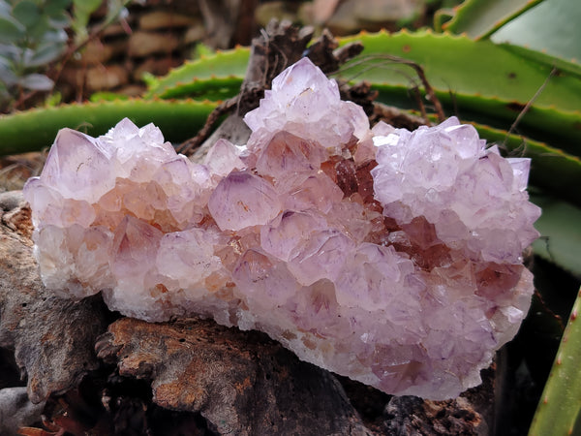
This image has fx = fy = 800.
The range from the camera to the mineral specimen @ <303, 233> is 19.7 cm.
